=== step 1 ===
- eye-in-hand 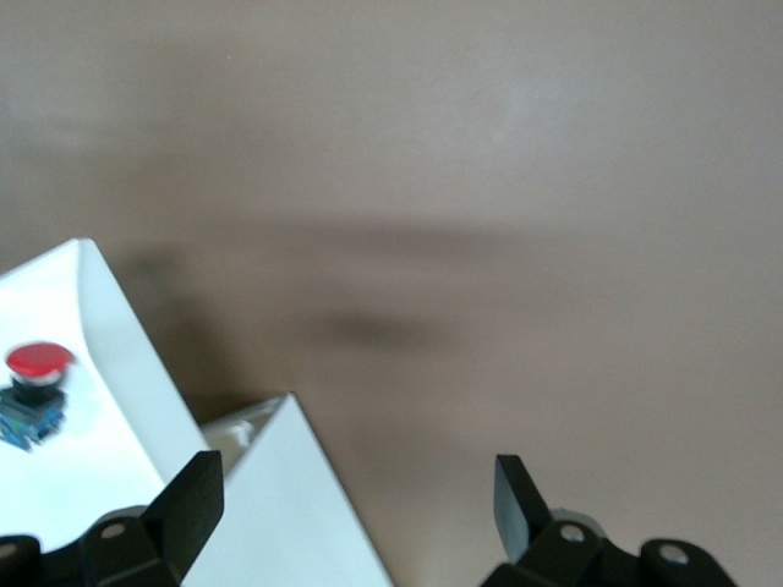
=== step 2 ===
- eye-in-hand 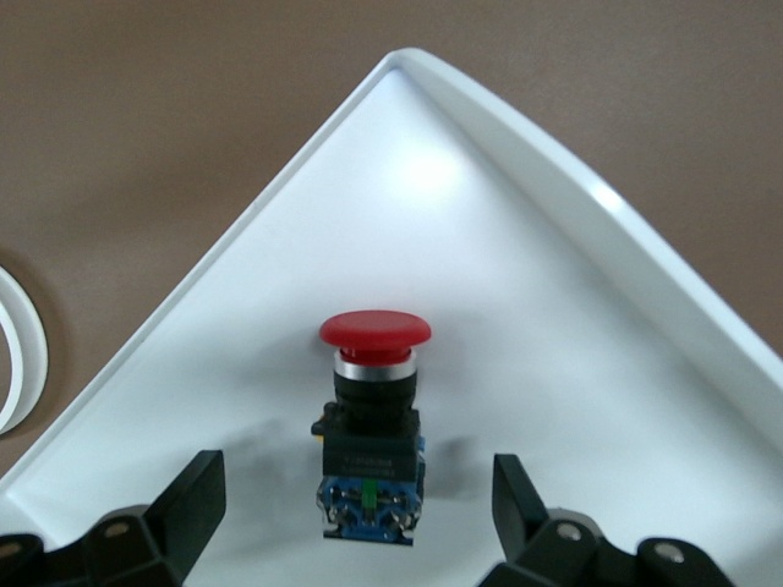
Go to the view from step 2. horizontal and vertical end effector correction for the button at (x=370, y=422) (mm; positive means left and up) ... (-2, 11)
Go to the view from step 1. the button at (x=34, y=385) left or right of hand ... left
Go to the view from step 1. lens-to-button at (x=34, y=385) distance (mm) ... 356
